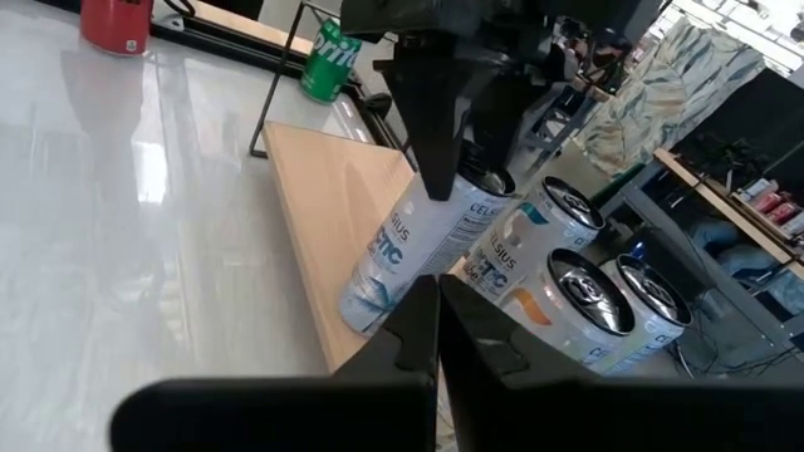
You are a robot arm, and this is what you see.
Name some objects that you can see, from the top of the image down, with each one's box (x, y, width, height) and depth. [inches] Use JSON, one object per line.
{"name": "black metal bracket", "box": [36, 0, 367, 158], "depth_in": 23.4}
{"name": "light wooden board", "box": [193, 1, 120, 54], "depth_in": 27.2}
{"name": "camouflage fabric", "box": [578, 19, 187, 158], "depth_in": 139.7}
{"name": "light wooden board", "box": [263, 123, 150, 247], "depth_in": 17.0}
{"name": "light wooden board", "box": [655, 149, 149, 130], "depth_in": 82.8}
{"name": "red can", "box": [751, 192, 33, 21], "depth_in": 97.9}
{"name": "red can", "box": [766, 202, 34, 23], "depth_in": 94.4}

